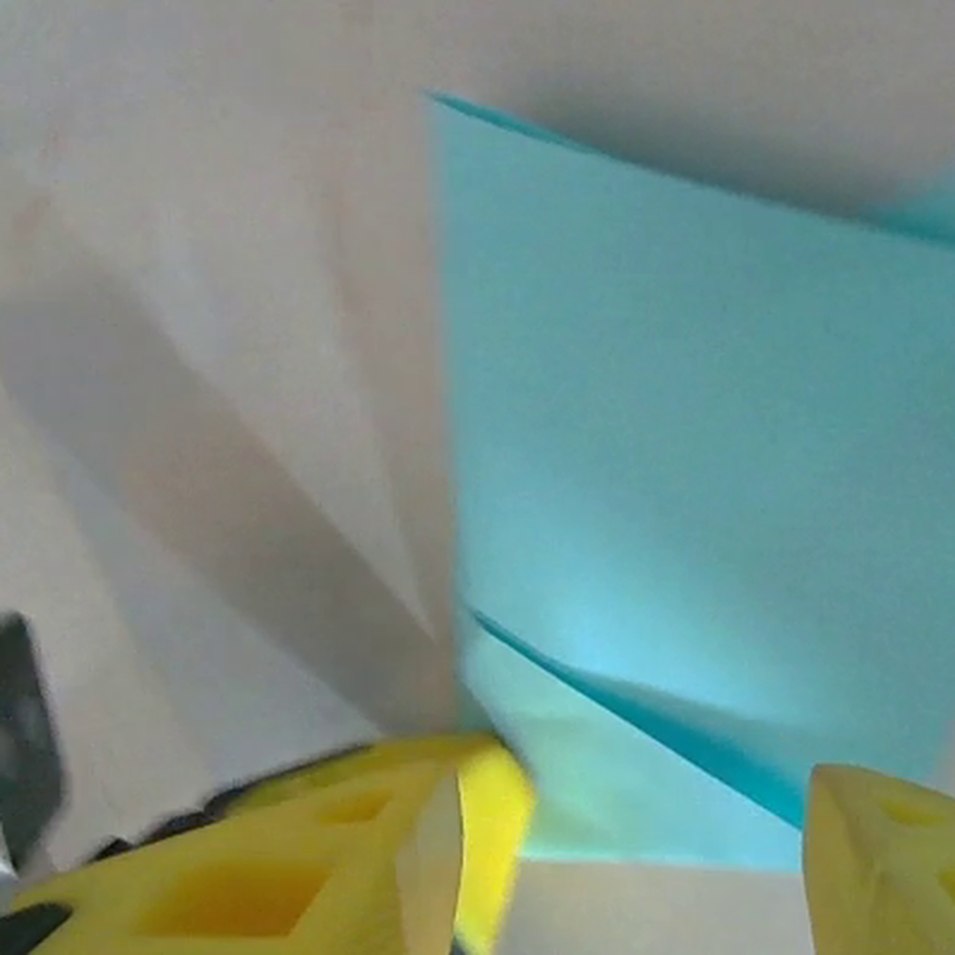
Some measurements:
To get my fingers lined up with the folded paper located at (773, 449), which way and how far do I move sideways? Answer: Right 2.0cm.
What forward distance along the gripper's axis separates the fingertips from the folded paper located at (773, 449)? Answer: Approximately 5.6cm.
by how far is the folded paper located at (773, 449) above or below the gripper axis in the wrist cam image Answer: Up 1.3cm.
